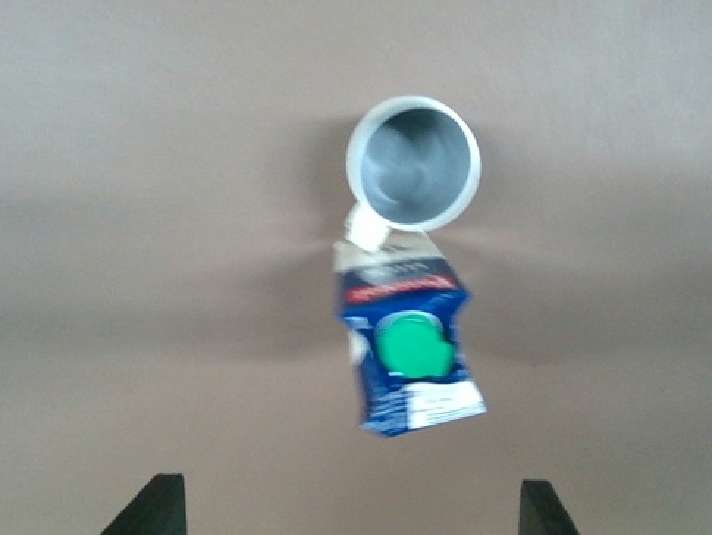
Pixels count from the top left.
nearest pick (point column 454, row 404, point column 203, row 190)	point column 454, row 404
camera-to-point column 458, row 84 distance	44.8 cm
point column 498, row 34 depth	44.1 cm
